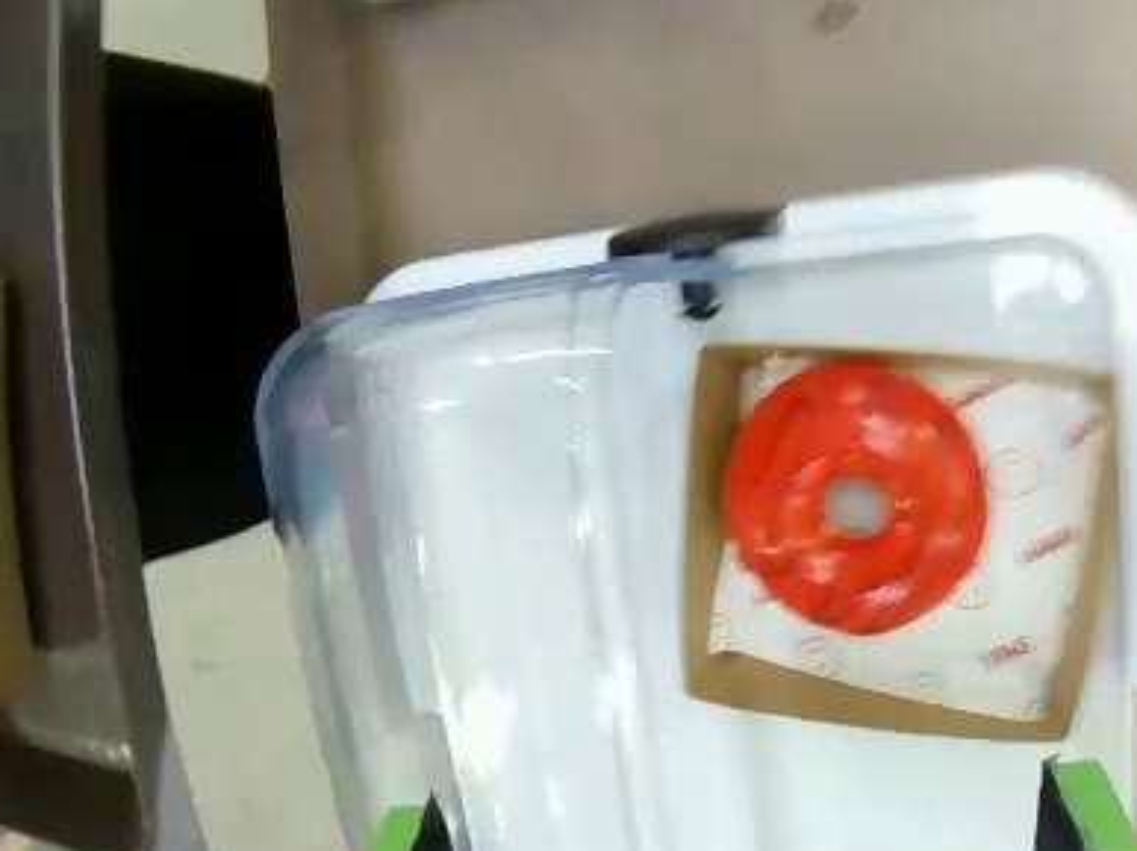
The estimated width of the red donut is 9.0 cm.
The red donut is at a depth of 34.7 cm.
